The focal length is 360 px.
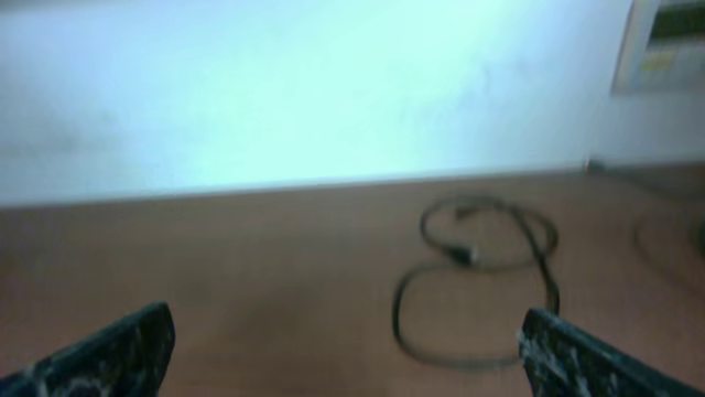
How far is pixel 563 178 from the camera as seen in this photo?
1.955 feet

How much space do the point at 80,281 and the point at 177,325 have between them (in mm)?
225

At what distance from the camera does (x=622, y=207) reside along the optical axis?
51.1 centimetres

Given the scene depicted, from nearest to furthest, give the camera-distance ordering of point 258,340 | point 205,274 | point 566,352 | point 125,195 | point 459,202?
point 566,352, point 258,340, point 205,274, point 459,202, point 125,195

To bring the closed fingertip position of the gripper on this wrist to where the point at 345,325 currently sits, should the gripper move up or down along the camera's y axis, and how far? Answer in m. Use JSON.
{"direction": "down", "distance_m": 0.110}

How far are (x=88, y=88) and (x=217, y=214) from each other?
32.4cm

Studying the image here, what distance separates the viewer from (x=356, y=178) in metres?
0.679

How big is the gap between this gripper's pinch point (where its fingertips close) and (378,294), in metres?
0.352

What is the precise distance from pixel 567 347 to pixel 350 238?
463 mm

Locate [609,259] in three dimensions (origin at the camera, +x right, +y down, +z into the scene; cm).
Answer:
(31.7, 7.6, 43.1)

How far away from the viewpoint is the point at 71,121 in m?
0.679

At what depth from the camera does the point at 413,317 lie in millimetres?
400

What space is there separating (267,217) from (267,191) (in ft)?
0.319

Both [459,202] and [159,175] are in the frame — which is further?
[159,175]

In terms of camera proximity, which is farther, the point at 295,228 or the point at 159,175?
the point at 159,175

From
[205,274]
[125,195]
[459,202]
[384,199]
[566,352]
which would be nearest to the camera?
[566,352]

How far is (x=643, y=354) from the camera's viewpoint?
327mm

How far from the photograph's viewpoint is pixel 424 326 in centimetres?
38.7

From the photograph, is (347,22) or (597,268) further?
(347,22)

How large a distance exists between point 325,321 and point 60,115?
0.658 m

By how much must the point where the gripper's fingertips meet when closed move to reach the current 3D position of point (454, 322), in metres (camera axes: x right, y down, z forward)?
(0.114, 0.101, 0.291)

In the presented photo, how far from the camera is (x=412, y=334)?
380 mm

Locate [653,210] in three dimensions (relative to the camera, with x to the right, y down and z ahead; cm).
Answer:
(42.8, 1.8, 49.7)

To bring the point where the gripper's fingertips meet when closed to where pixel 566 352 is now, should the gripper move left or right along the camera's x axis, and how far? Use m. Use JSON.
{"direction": "right", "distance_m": 0.047}

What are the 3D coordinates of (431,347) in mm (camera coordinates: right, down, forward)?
(83, 154, 363)

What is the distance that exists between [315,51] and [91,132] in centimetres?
47.5

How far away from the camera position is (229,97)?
621 mm
